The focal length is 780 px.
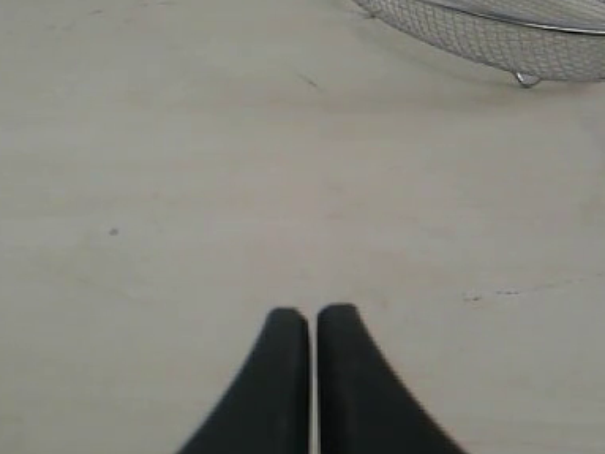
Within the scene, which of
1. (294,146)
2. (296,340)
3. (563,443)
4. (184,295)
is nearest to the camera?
(296,340)

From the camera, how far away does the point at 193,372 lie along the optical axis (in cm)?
32.7

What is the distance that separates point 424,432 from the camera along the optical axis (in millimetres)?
83

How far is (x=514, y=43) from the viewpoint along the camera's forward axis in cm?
42.4

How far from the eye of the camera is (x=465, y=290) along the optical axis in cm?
35.4

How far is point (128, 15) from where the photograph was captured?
1.878ft

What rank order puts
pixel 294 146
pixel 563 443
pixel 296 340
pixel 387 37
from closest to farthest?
pixel 296 340
pixel 563 443
pixel 294 146
pixel 387 37

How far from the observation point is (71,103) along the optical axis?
48.4 centimetres

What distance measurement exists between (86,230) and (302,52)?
0.20 m

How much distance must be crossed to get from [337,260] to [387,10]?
194 mm

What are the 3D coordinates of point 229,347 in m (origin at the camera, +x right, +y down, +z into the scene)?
(-0.031, 0.050, 0.336)

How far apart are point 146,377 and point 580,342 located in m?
0.18

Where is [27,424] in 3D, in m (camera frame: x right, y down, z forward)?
(-0.106, 0.075, 0.313)

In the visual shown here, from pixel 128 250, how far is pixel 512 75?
0.27 meters

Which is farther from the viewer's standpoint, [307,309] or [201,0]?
[201,0]

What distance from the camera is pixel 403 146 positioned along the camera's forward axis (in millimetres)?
437

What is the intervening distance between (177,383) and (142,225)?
0.10 m

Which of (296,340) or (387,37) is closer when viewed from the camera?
(296,340)

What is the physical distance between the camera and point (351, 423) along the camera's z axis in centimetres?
8.5

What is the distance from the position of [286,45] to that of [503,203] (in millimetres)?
209

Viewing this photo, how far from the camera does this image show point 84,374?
329mm

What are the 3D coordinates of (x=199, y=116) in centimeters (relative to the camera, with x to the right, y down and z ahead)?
(-6.2, -6.7, 46.8)

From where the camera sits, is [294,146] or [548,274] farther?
[294,146]
